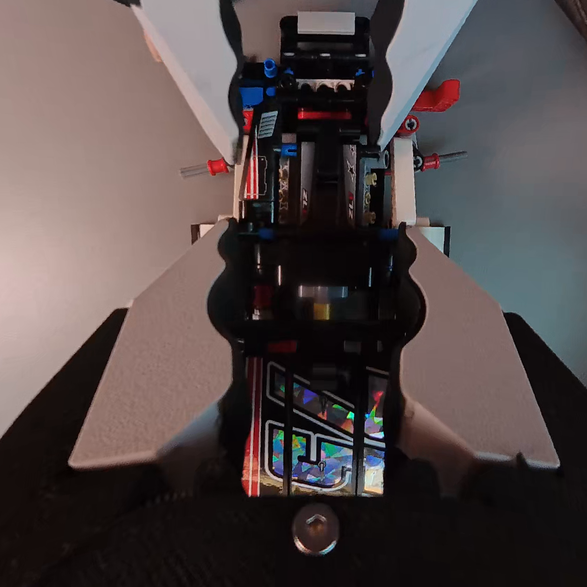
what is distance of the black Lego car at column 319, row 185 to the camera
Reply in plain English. Roughly 15 cm from the viewpoint.
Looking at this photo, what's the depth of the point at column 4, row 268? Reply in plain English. Its depth is about 21 cm.
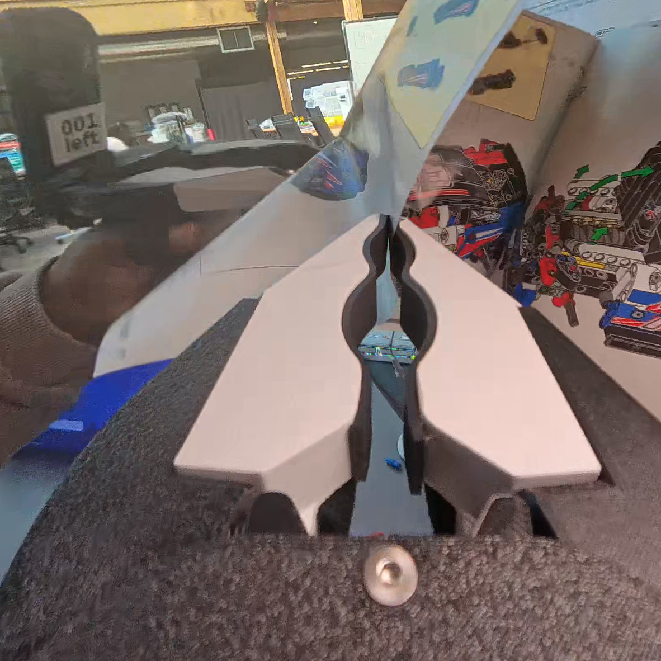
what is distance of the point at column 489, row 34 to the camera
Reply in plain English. Roughly 11 cm from the viewpoint.
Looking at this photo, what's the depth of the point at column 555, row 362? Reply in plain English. Its depth is about 8 cm.
